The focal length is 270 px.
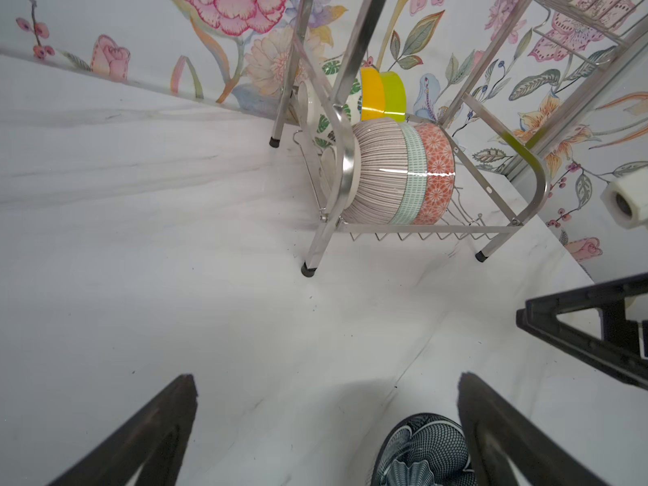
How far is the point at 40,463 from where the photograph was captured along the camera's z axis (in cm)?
16.9

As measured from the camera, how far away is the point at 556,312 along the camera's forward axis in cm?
16.4

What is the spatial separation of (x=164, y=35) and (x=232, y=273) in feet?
1.249

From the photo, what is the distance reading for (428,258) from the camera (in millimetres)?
406

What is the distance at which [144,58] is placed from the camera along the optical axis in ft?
1.408

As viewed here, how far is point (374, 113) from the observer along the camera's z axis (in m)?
0.334

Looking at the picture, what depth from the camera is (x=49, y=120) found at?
32.0cm

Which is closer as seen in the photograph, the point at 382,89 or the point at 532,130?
the point at 382,89

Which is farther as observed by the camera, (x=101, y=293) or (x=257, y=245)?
(x=257, y=245)

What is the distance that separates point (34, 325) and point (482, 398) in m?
0.289

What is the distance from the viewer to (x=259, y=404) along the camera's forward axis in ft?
0.737

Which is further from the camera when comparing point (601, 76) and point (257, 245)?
point (601, 76)

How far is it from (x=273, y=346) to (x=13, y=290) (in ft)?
0.667

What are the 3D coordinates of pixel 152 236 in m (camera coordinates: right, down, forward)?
(-0.173, -0.006, 0.279)

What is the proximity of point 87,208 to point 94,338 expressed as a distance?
130 millimetres

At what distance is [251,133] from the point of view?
1.452 feet

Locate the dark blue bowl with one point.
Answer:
(422, 450)

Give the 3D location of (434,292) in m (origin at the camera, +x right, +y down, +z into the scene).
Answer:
(0.149, 0.061, 0.368)
